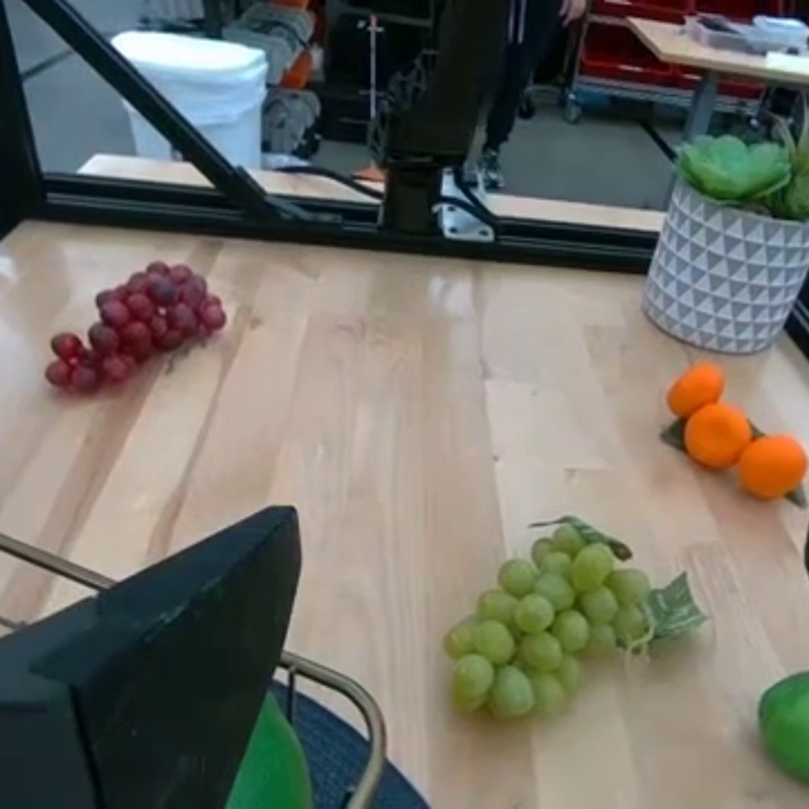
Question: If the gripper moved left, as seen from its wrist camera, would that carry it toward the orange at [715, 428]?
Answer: no

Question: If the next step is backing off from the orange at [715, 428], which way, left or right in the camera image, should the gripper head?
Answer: left

